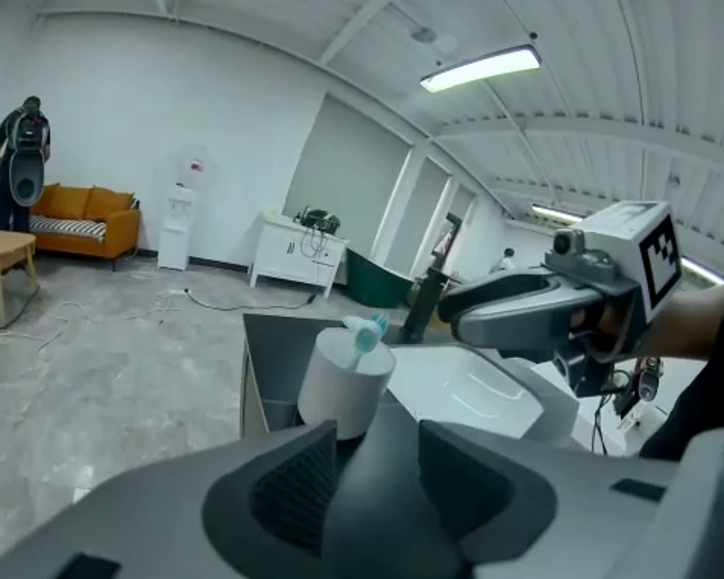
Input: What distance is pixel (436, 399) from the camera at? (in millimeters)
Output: 347
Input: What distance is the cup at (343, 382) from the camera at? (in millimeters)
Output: 176
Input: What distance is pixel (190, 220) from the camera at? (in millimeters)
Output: 2026
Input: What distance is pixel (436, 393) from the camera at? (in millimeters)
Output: 366
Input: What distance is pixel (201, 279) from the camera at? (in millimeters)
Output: 2129
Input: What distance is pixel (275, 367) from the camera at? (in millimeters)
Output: 284
